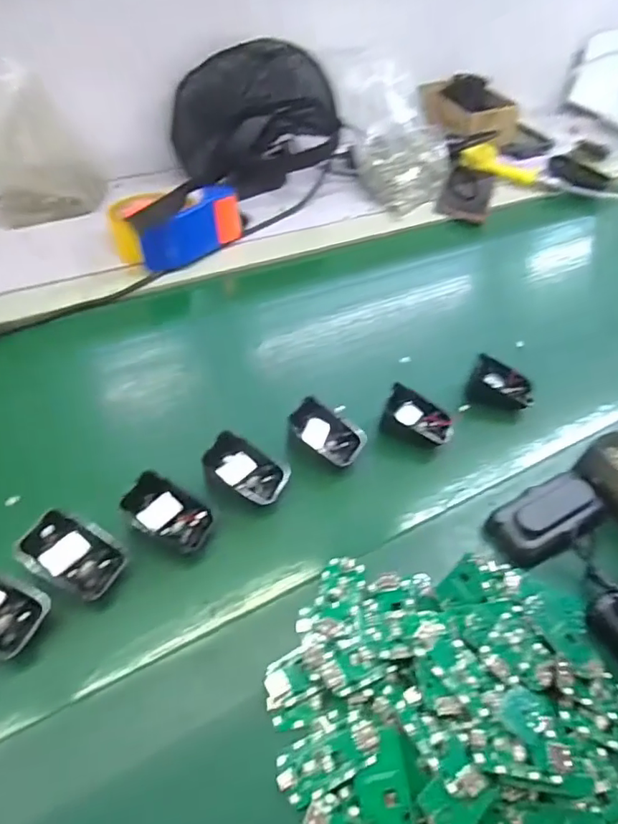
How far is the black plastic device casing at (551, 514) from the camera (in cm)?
46.0
